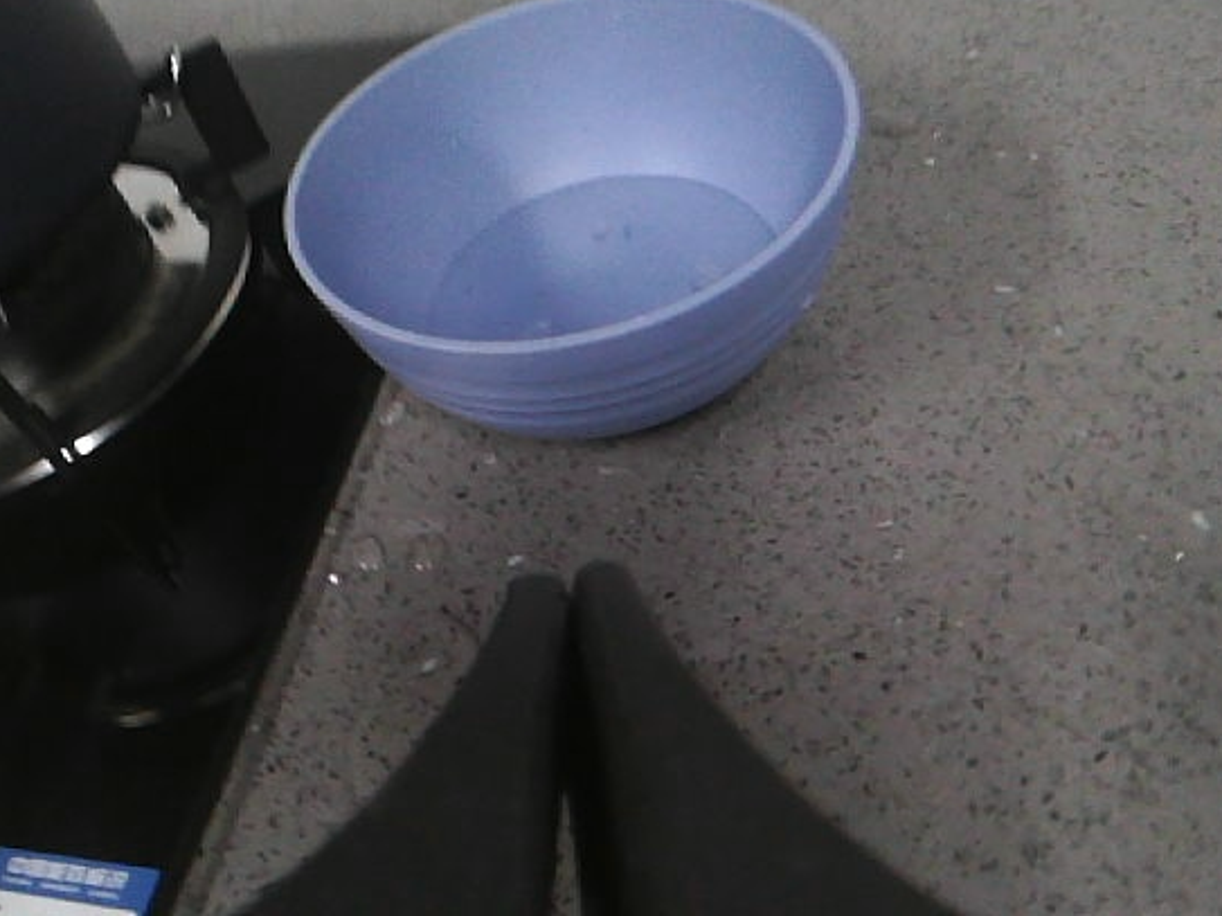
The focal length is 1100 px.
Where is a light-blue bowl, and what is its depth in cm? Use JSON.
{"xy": [565, 217], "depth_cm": 34.9}
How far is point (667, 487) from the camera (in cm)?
28.9
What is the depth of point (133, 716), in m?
0.27
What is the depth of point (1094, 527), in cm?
25.6
